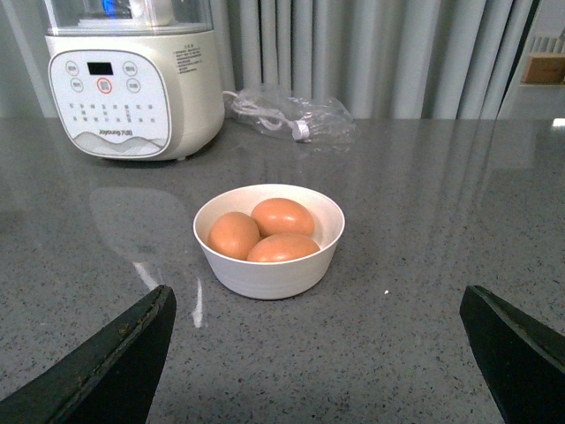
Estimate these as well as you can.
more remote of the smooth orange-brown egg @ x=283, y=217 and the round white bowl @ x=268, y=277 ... The smooth orange-brown egg
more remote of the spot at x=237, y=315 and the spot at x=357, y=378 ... The spot at x=237, y=315
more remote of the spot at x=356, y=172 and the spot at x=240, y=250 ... The spot at x=356, y=172
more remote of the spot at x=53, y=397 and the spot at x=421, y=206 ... The spot at x=421, y=206
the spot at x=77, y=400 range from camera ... 0.062 m
